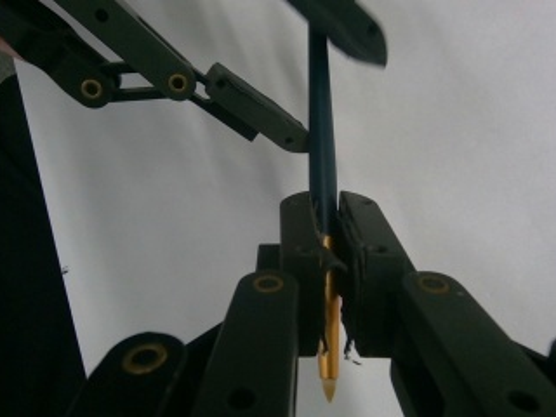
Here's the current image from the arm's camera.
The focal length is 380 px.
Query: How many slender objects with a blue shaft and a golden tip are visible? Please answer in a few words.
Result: Only one
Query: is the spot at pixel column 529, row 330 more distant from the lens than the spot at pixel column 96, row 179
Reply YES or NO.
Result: NO
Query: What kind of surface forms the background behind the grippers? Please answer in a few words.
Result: A plain white surface
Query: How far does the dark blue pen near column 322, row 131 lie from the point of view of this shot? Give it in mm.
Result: 95 mm
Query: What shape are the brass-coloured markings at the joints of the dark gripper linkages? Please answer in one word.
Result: Circular
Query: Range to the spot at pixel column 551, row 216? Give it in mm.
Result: 156 mm
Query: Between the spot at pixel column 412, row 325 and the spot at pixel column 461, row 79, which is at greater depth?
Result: the spot at pixel column 461, row 79
